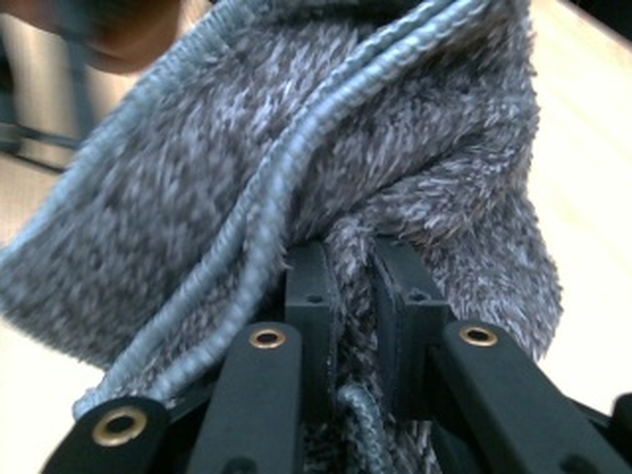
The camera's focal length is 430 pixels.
> What depth does the camera see the point at (149, 170) at, in mm?
It's 88mm away.
> What is the distance between the point at (318, 251) and the point at (137, 289), measured point to point, in mm?
About 41mm.
> What is the range offset of the point at (137, 289) behind the point at (538, 401), in mm?
38mm more distance.
